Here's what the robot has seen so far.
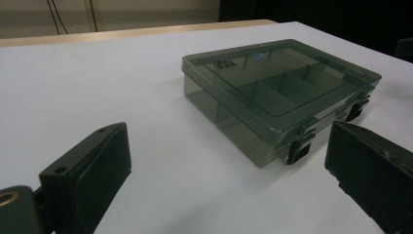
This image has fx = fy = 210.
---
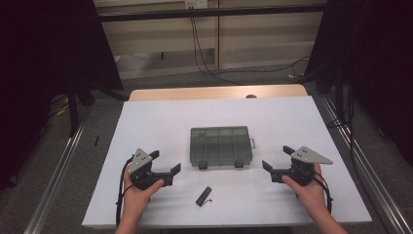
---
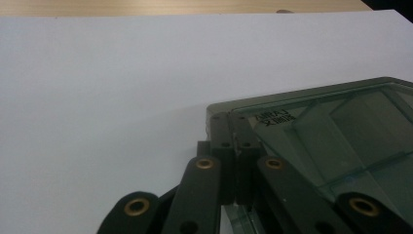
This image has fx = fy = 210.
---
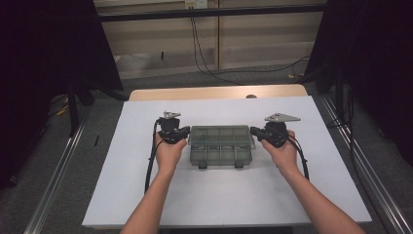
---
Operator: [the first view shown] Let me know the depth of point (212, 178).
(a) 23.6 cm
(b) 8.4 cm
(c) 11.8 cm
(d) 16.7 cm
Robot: (d) 16.7 cm
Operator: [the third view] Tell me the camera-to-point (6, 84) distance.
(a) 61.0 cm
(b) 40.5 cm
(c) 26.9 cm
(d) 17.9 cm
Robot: (d) 17.9 cm
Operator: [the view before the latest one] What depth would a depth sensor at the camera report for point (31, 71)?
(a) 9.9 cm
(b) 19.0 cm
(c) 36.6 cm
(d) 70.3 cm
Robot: (b) 19.0 cm
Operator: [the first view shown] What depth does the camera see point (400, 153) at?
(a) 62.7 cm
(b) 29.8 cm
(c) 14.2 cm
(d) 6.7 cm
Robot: (d) 6.7 cm
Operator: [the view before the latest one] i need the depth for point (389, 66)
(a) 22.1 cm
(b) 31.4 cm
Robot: (b) 31.4 cm
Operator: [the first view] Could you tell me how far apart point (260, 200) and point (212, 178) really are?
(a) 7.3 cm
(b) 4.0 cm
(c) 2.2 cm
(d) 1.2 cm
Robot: (b) 4.0 cm
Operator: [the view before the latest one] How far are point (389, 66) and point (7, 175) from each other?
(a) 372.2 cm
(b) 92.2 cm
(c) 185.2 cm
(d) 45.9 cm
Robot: (d) 45.9 cm
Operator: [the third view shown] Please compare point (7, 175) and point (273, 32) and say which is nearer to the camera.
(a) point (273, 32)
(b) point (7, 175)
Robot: (b) point (7, 175)
